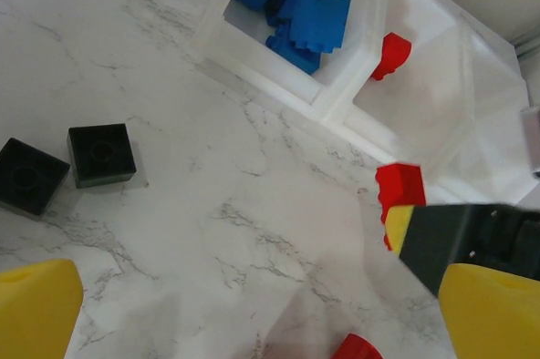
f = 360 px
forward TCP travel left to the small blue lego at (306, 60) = 24.1 cm
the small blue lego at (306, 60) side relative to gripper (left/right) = right
